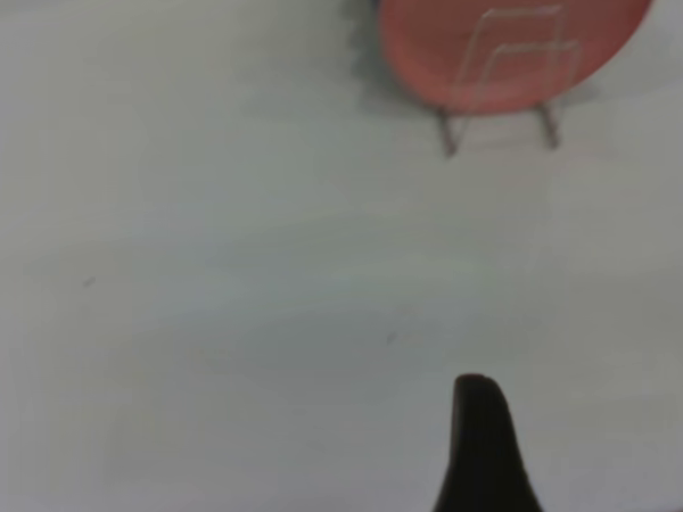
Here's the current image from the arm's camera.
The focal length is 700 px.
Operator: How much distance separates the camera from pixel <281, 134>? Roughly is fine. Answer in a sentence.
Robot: It's 57cm away.
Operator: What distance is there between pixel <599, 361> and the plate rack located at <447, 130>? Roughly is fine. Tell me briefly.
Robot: 23cm or so.
